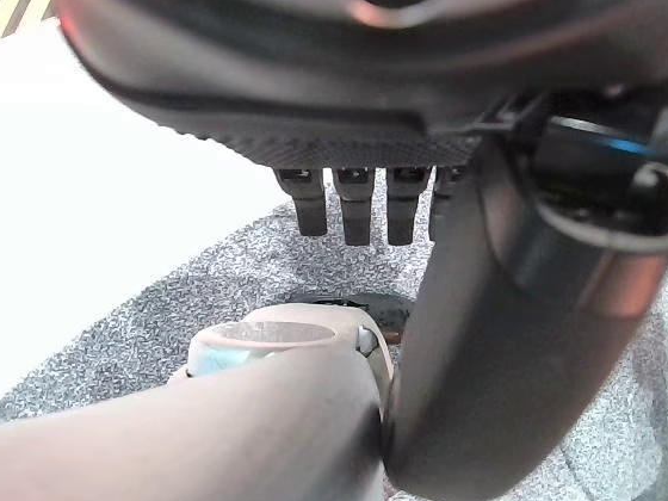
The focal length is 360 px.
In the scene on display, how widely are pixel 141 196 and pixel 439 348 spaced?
0.51 metres

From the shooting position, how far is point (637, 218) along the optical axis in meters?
0.05

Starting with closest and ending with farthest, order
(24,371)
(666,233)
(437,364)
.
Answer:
(666,233) → (437,364) → (24,371)

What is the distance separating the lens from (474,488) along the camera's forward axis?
81 millimetres

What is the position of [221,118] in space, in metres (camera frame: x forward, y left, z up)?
(0.064, 0.019, 0.022)

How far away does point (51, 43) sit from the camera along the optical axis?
1.732ft

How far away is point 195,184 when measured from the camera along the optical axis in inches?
19.70

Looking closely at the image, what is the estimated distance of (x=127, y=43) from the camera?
52 millimetres

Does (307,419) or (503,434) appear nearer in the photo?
(503,434)

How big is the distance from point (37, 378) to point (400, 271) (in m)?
0.46

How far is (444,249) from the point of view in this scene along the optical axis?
65 mm

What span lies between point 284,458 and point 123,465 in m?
0.03

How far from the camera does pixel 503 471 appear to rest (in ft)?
0.24

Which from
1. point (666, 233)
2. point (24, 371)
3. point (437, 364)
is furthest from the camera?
point (24, 371)

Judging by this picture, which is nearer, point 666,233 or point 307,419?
point 666,233

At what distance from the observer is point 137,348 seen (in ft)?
1.55

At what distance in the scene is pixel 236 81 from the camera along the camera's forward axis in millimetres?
55

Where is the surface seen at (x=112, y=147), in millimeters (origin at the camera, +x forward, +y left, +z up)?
(505, 284, 133)

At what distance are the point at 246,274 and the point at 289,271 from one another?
55 mm

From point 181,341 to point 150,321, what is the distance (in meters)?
0.05

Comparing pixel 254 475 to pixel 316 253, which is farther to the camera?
pixel 316 253

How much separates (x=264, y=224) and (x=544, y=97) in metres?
0.46

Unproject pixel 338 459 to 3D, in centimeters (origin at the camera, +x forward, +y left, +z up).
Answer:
(8.2, -0.1, -4.8)
